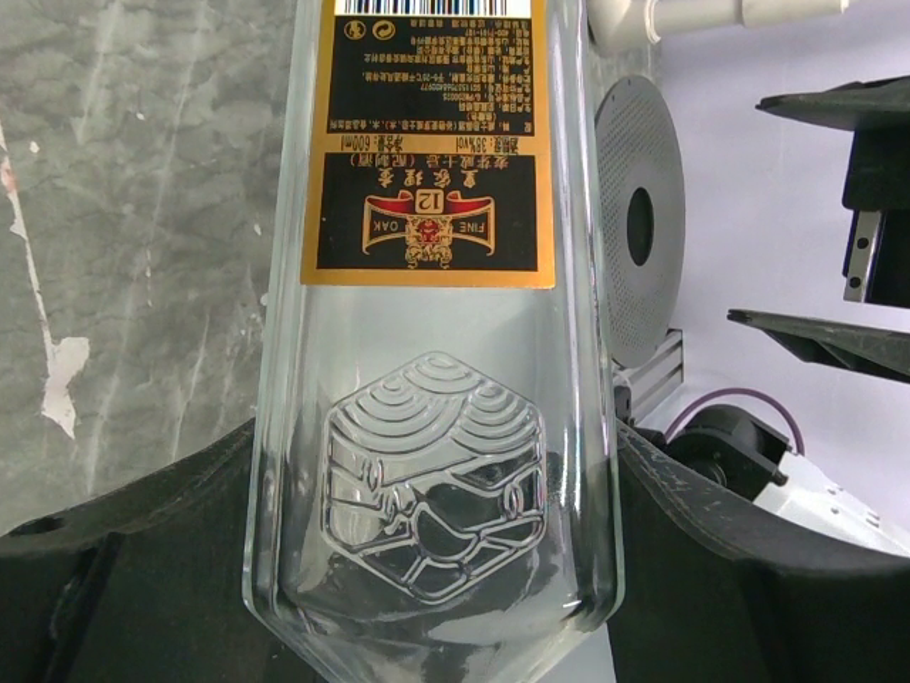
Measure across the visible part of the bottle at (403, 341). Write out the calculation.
Actual size: about 6.1 cm
Opposite edges: (266, 341), (603, 341)
Size in the image = 603 - 266 = 337 px
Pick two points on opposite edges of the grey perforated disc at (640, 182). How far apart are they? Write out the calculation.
Actual size: about 19.4 cm
Opposite edges: (634, 76), (651, 354)
Size in the image = sqrt((651 - 634)^2 + (354 - 76)^2) = 279 px
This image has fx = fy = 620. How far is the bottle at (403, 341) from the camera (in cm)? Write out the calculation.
Depth = focal length * actual size / size in the image = 620 * 6.1 / 337 = 11.2 cm
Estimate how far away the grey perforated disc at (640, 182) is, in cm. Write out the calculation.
Depth = focal length * actual size / size in the image = 620 * 19.4 / 279 = 43.1 cm
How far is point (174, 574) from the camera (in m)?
0.076
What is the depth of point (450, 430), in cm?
10.5
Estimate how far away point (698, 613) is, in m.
0.069
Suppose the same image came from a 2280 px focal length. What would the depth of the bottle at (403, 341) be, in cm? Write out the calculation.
Depth = focal length * actual size / size in the image = 2280 * 6.1 / 337 = 41.3 cm
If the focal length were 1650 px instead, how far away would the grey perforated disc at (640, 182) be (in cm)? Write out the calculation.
Depth = focal length * actual size / size in the image = 1650 * 19.4 / 279 = 114.7 cm
